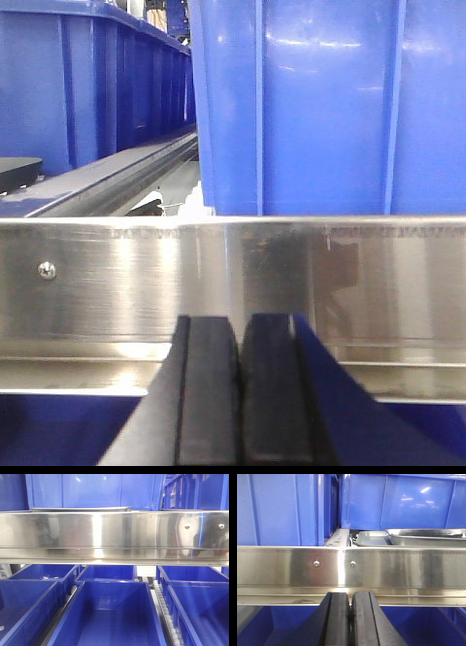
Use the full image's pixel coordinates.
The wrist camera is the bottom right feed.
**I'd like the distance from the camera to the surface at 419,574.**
I'd say 27.6 centimetres.

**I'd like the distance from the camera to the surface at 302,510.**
I'd say 28.7 centimetres.

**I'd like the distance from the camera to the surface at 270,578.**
I'd say 27.4 centimetres.

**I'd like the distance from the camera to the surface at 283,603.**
I'd say 28.6 centimetres.

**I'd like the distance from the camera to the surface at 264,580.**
I'd say 27.5 centimetres.

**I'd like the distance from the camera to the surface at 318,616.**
I'd say 8.6 centimetres.

